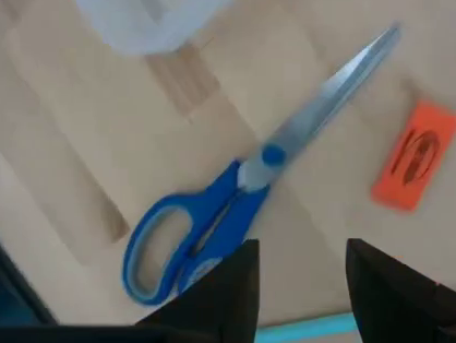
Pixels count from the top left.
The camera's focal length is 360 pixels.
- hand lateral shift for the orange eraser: 0.057 m to the right
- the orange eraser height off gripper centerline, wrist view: 0.016 m up
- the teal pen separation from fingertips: 0.104 m
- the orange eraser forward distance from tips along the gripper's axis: 0.060 m
